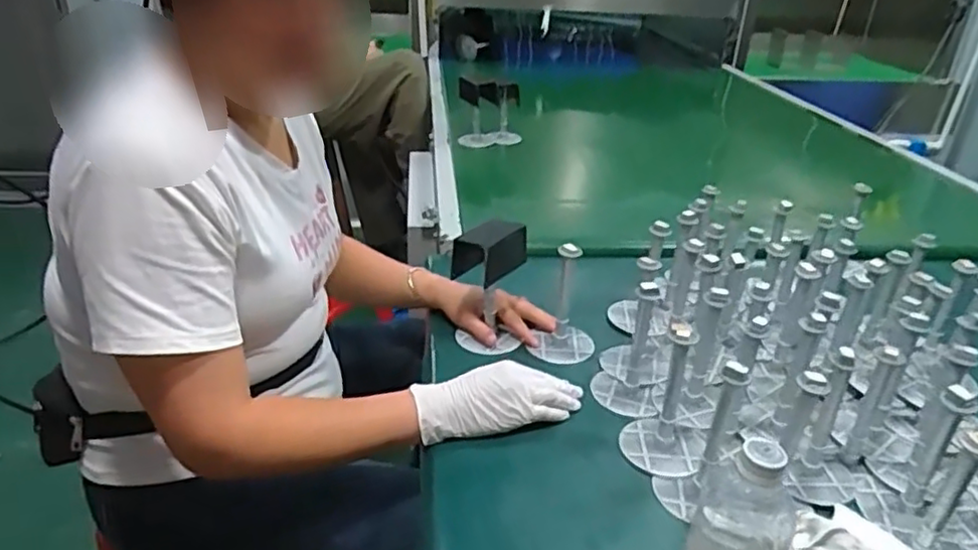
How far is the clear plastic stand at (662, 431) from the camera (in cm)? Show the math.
Edges: (696, 336), (634, 466)
True size ≈ 15.4 cm
Size in pixels = √((696 − 634)² + (466 − 336)²) = 144 px
Focal length ≈ 660 px
Depth = focal length × true size ÷ size in pixels = 660 × 15.4 ÷ 144 = 70.6 cm
